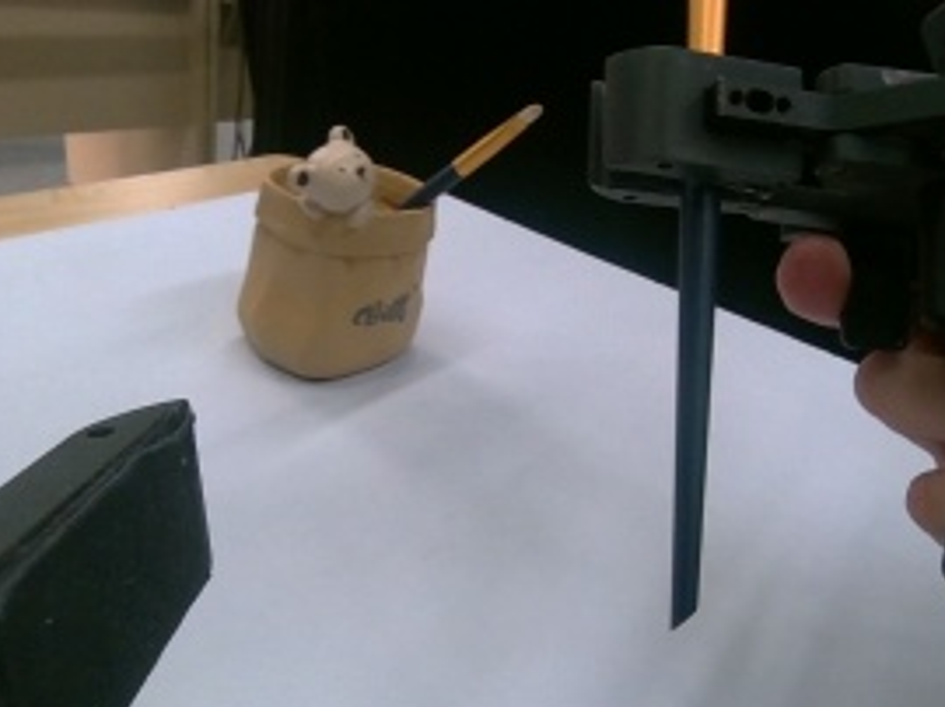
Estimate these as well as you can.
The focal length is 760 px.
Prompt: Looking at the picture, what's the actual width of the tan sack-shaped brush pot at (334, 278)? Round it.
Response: 7cm

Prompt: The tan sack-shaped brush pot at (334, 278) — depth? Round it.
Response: 31cm

